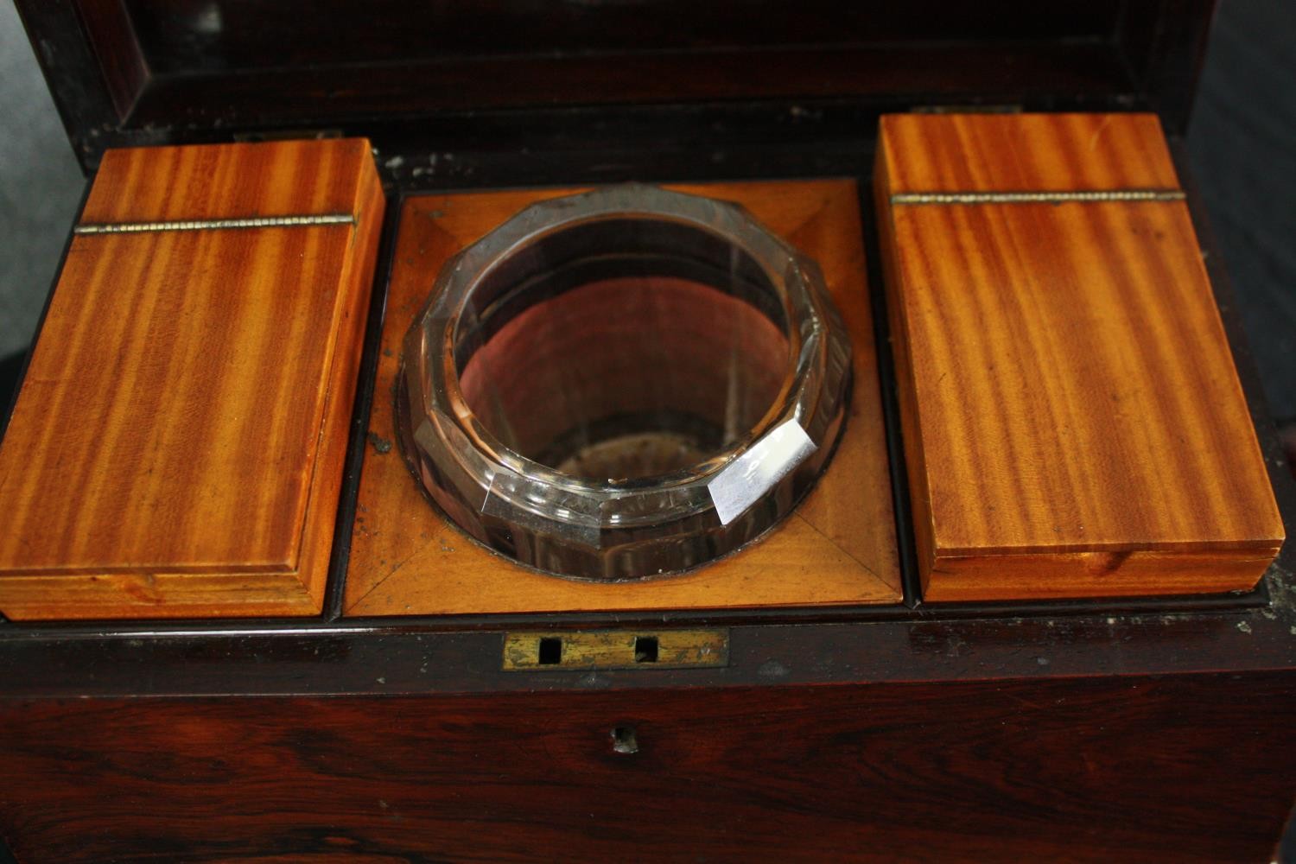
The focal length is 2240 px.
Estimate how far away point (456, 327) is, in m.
0.566
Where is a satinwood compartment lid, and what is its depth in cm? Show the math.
Pixel: (1062, 363)
Edges: (980, 118), (1140, 592)
Apparent size = √((1140 - 980)² + (592 - 118)²) = 500 px
True size ≈ 12.1 cm
Depth = focal length · true size / apparent size = 2240 · 12.1 / 500 = 54.2 cm
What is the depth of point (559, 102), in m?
0.620
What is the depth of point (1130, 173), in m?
0.584
